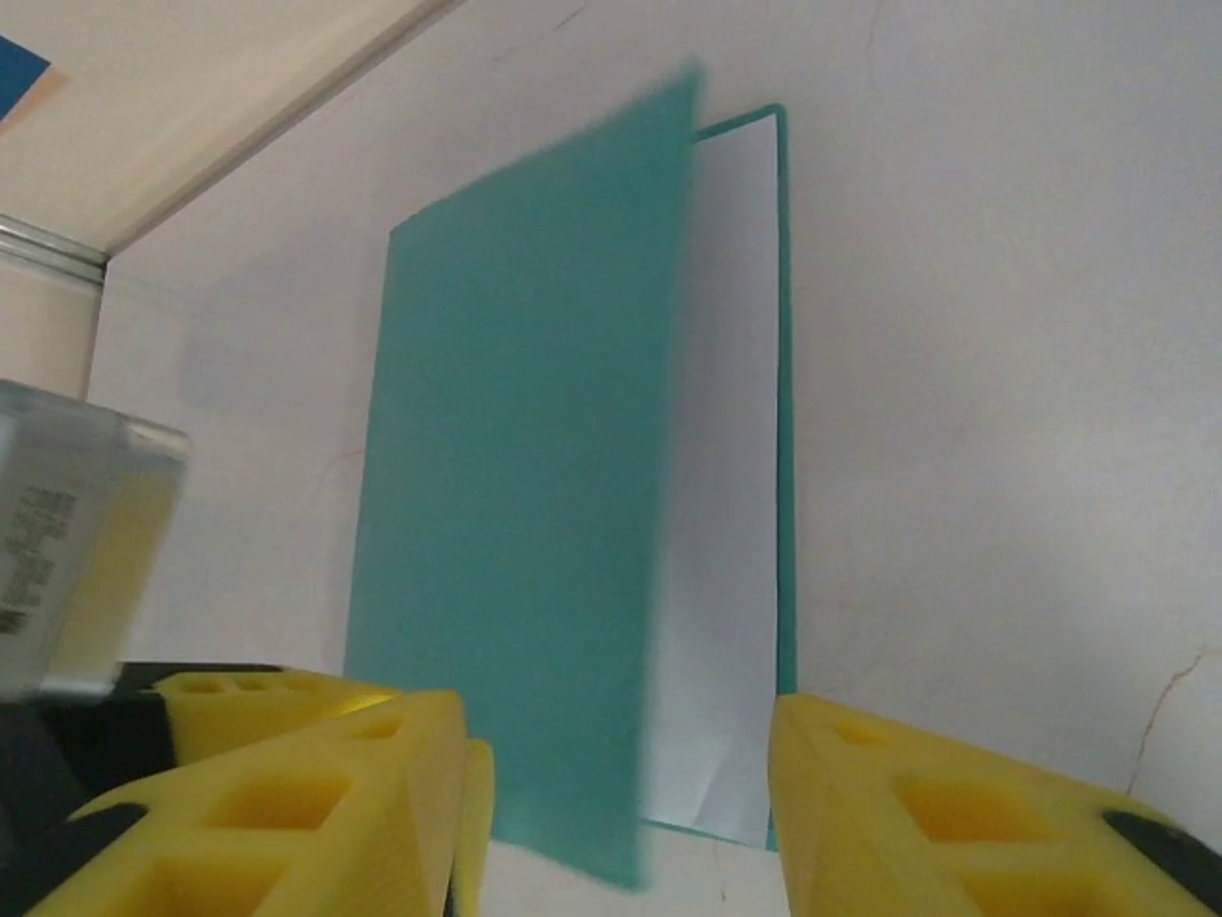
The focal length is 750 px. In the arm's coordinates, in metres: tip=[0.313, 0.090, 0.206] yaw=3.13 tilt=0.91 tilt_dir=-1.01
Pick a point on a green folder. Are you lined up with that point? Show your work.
Green folder: pixel (506, 535)
Going straight down, the gripper lands at: (944, 684)
Gap right in the picture ≈ -0.197 m
Gap up in the picture ≈ 0.065 m
Picture right, in the arm's axes = (cos(yaw), sin(yaw)) = (cos(3.13), sin(3.13)) = (-1.000, 0.012)
Picture up, in the arm's axes = (-sin(yaw), cos(yaw)) = (-0.012, -1.000)
Move = gap right · picture right + gap up · picture up = -0.197 · (-1.000, 0.012) + 0.065 · (-0.012, -1.000) = (0.196, -0.067) m
Goal = tip + move = (0.313, 0.090) + (0.196, -0.067) = (0.509, 0.023) m
Distance to move = √(0.196² + (-0.067)²) = 0.207 m
Lined up (within 0.02 m)? 0.207 ≥ 0.02, so no
